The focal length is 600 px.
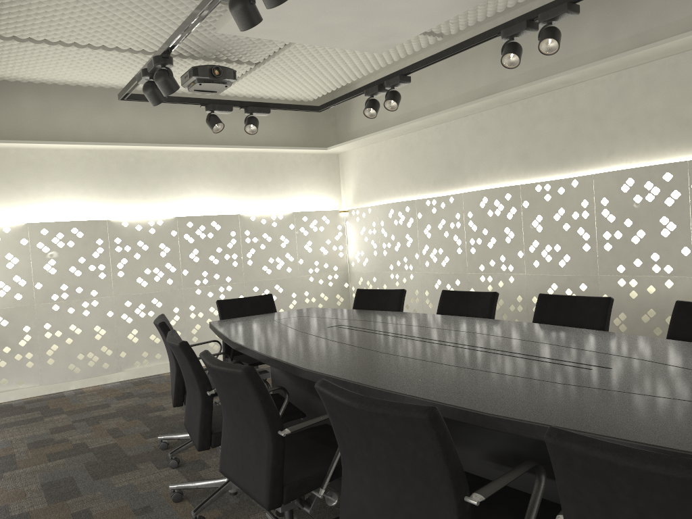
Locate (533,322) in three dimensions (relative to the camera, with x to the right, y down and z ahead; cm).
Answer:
(96, 32, 308)

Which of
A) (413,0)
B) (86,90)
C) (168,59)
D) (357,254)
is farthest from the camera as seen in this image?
(357,254)

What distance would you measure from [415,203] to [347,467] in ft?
13.0

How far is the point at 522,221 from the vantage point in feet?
14.3

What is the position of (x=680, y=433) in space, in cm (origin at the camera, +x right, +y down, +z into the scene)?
(70, 37, 126)

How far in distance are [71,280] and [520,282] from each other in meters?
3.58

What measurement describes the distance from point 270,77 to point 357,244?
195cm

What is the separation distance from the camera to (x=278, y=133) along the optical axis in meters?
6.09

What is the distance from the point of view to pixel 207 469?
3025 mm

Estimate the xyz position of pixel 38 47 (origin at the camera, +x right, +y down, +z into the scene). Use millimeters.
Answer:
(-2002, -1381, 3907)

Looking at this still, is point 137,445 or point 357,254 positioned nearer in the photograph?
point 137,445

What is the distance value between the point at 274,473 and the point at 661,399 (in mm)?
1096

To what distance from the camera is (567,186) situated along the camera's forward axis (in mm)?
4017

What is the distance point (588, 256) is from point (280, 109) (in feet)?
7.70

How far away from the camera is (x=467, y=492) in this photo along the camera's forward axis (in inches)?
50.9

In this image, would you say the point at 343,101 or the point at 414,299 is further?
the point at 414,299

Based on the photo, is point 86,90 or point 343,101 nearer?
point 343,101

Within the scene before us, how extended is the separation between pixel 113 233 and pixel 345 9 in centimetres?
322

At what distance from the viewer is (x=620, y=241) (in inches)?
146

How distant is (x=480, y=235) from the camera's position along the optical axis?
185 inches

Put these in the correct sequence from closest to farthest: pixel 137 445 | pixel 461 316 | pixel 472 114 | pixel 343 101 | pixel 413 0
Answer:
pixel 413 0 < pixel 461 316 < pixel 137 445 < pixel 343 101 < pixel 472 114

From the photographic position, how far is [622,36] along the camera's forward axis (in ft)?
12.0

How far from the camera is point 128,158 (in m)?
5.30
